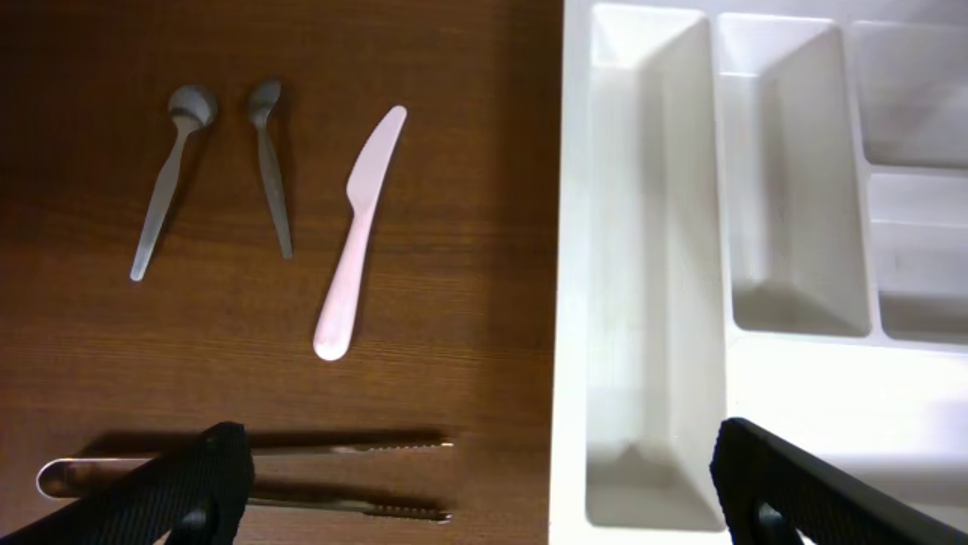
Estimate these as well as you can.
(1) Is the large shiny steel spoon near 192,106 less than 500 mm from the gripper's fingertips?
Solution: Yes.
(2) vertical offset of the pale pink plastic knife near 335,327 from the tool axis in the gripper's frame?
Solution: 89 mm down.
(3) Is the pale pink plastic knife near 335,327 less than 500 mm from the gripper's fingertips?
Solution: Yes.
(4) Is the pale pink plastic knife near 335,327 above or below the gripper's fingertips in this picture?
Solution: Above.
